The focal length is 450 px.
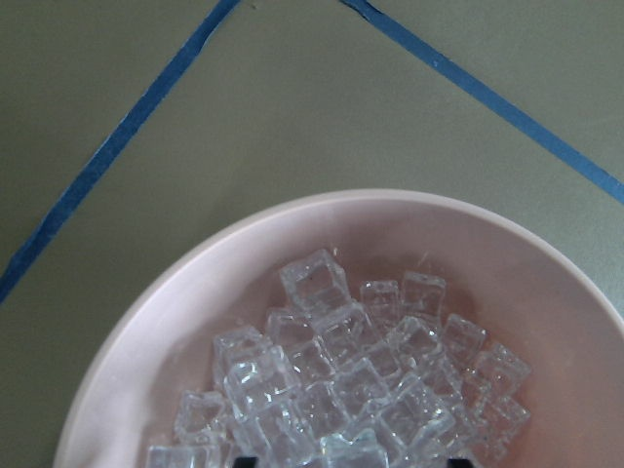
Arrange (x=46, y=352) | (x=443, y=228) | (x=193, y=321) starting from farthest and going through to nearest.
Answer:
1. (x=46, y=352)
2. (x=193, y=321)
3. (x=443, y=228)

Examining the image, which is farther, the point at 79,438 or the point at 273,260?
the point at 273,260

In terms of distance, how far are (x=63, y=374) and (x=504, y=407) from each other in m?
0.216

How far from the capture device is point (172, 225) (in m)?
0.239

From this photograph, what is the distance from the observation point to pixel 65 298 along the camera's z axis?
231mm

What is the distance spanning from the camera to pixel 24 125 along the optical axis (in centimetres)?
23.6

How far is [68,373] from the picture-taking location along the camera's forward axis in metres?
0.228

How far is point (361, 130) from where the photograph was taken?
25.2 centimetres

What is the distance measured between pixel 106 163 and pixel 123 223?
3.3cm

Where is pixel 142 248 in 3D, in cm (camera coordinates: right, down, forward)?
(-8.9, 0.8, 23.7)

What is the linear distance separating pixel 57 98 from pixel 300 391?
0.196 metres

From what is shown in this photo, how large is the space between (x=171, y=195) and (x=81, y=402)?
0.412 ft

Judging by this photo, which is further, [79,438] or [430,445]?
[430,445]

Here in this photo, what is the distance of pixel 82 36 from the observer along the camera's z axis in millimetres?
243

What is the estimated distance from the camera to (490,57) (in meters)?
0.263

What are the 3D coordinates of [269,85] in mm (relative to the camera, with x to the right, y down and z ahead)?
(-24, -82, 250)

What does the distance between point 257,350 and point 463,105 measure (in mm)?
178

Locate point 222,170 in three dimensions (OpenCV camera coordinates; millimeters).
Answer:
(-49, -34, 244)

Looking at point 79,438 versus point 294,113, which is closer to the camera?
point 79,438

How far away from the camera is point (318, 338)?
0.659ft

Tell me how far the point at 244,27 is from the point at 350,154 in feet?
0.303

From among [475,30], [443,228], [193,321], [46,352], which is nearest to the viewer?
[443,228]

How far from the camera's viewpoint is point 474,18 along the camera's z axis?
0.868 feet
